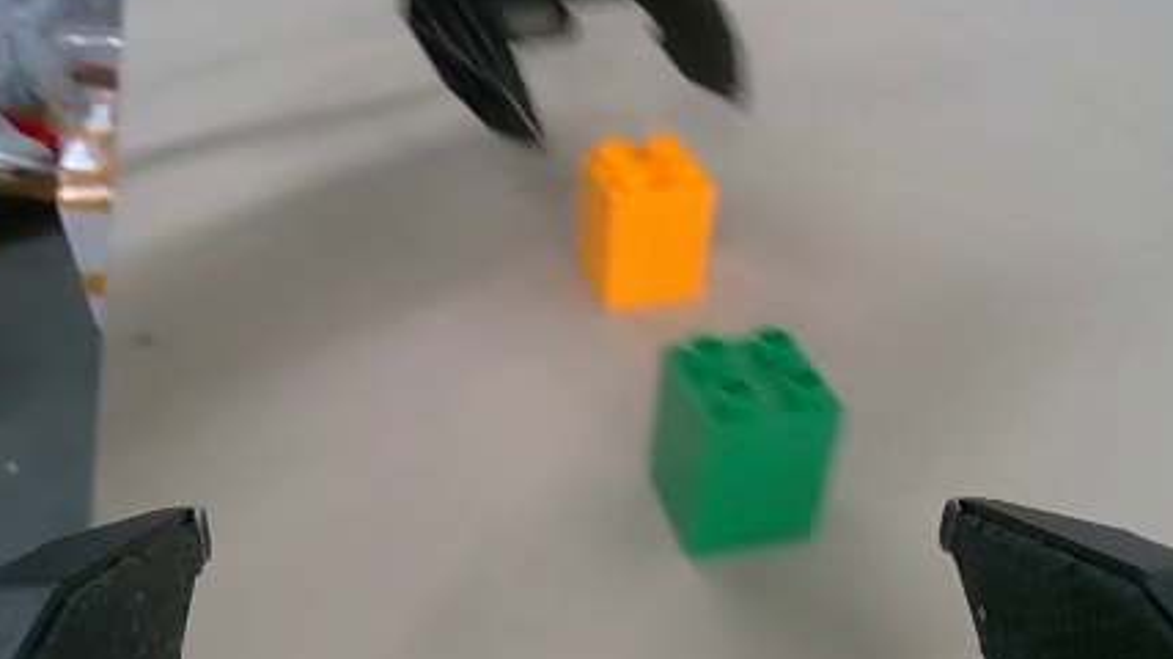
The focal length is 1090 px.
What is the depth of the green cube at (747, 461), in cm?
24.1
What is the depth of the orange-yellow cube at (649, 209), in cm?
31.2
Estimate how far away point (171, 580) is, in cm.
8.9
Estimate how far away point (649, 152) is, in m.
0.309
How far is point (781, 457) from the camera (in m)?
0.228
